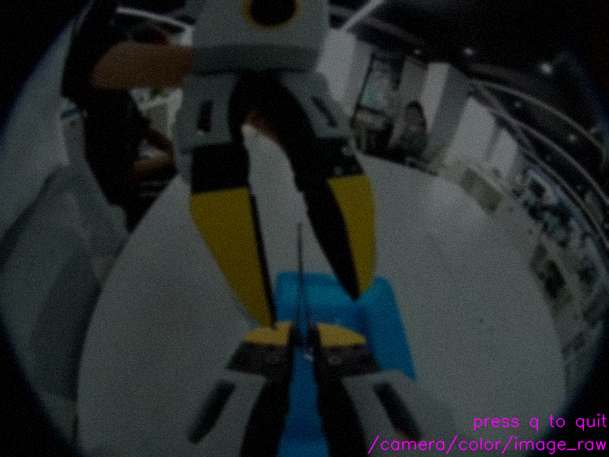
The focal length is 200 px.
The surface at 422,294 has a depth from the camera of 26 cm.
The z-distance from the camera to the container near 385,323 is 18 cm.
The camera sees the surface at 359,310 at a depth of 22 cm.
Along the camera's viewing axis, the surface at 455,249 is 37 cm out.
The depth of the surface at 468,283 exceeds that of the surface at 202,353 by 14 cm.
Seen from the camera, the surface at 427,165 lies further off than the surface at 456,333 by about 161 cm.
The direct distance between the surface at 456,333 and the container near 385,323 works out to 15 cm.
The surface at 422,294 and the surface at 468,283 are 15 cm apart.
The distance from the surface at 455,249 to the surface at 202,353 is 50 cm.
